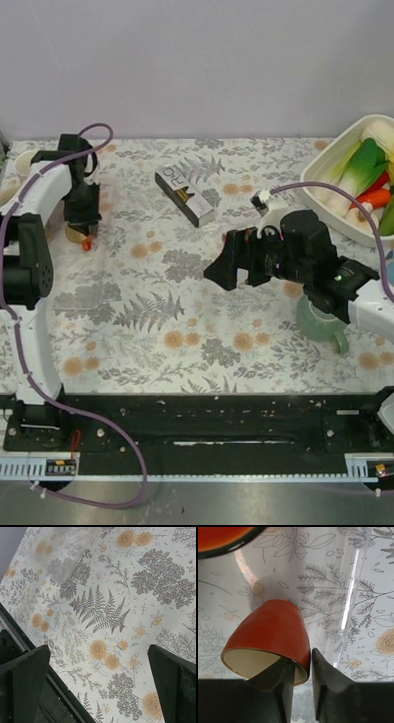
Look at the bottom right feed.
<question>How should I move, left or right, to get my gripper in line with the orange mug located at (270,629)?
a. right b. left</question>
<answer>b.</answer>
